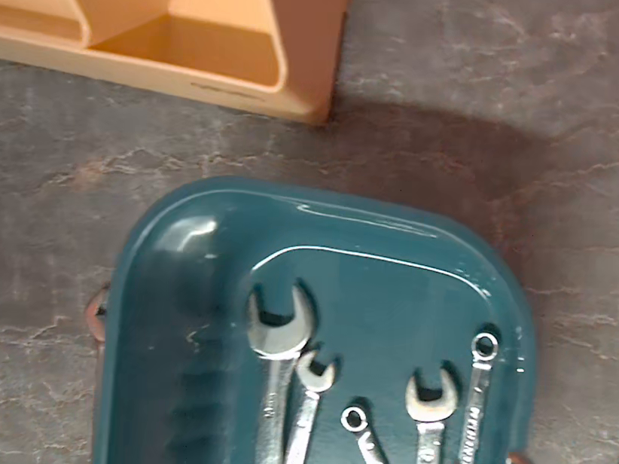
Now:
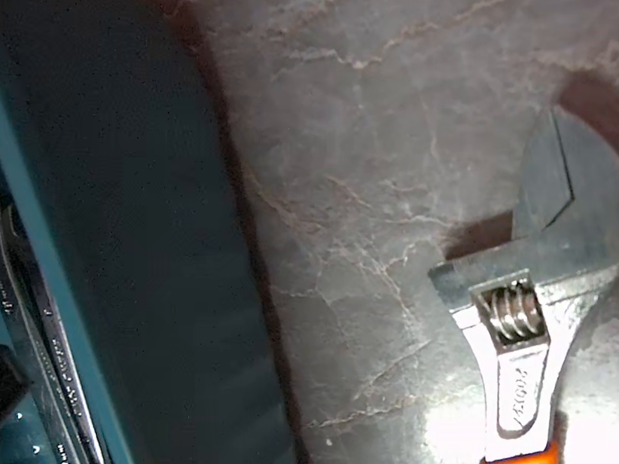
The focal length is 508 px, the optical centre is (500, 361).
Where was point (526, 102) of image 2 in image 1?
out of view
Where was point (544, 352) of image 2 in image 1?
out of view
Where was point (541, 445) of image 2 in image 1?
out of view
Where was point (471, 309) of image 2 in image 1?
out of view
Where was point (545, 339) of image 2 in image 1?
out of view
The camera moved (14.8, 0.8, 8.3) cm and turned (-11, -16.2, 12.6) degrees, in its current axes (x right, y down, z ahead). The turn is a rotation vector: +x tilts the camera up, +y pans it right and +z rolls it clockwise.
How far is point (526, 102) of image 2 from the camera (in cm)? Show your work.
In image 1: out of view, so can't triangulate
Depth: about 12.7 cm
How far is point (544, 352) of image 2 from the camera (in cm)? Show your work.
In image 1: out of view, so can't triangulate
Depth: about 13.6 cm
